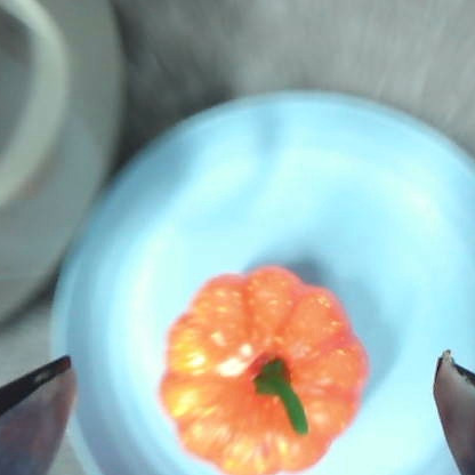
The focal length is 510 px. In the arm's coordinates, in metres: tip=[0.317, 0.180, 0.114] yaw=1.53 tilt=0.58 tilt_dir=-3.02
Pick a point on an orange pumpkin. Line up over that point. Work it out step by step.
Orange pumpkin: pixel (264, 380)
Going straight down, the gripper lands at: (267, 372)
Error right in the image ~ -0.001 m
Error up in the image ~ -0.003 m
Image right, in the arm's axes = (cos(yaw), sin(yaw)) = (cos(1.53), sin(1.53)) = (0.041, 0.999)
Image up, in the arm's axes = (-sin(yaw), cos(yaw)) = (-0.999, 0.041)
Move = error right * image right + error up * image up = -0.001 * (0.041, 0.999) + (-0.003) * (-0.999, 0.041) = (0.003, -0.001) m
Target = tip + move = (0.317, 0.180) + (0.003, -0.001) = (0.320, 0.179) m
Distance to move = sqrt(0.003**2 + (-0.001)**2) = 0.003 m
Lined up already (within 0.02 m)? 0.003 < 0.02, so yes
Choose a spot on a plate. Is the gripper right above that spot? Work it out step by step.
Plate: pixel (332, 187)
Going straight down, the gripper lands at: (267, 372)
Error right in the image ~ 0.026 m
Error up in the image ~ 0.083 m
Image right, in the arm's axes = (cos(yaw), sin(yaw)) = (cos(1.53), sin(1.53)) = (0.041, 0.999)
Image up, in the arm's axes = (-sin(yaw), cos(yaw)) = (-0.999, 0.041)
Move = error right * image right + error up * image up = 0.026 * (0.041, 0.999) + 0.083 * (-0.999, 0.041) = (-0.082, 0.029) m
Target = tip + move = (0.317, 0.180) + (-0.082, 0.029) = (0.235, 0.209) m
Distance to move = sqrt((-0.082)**2 + 0.029**2) = 0.087 m
Lined up (within 0.02 m)? 0.087 >= 0.02, so no
